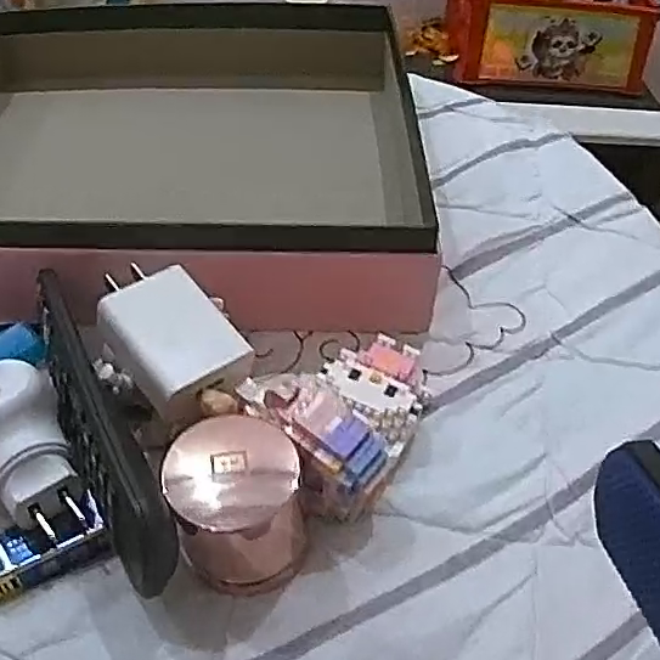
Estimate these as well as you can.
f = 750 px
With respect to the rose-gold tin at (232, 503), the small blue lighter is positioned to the left in the frame.
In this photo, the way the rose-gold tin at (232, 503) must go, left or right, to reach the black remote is left.
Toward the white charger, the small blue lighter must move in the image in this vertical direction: up.
